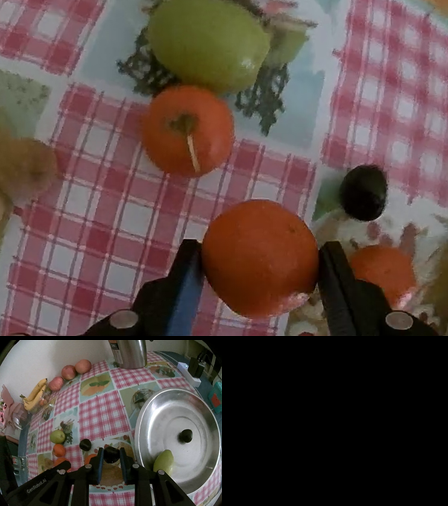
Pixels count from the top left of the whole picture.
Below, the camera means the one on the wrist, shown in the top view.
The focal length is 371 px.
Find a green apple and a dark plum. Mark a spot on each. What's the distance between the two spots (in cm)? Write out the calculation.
Green apple: at (212, 41), depth ≈ 13.9 cm
Dark plum: at (363, 192), depth ≈ 16.2 cm
Difference in the image plane ≈ 9.0 cm
Depth difference = 16.2 − 13.9 = 2.3 cm
Straight-line distance = √(difference in the image plane² + depth difference²) = √(9.0² + 2.3²) = 9.3 cm
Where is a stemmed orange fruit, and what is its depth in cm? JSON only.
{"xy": [188, 130], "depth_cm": 13.0}
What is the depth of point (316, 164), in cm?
18.0
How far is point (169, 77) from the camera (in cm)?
16.4
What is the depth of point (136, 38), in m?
0.162
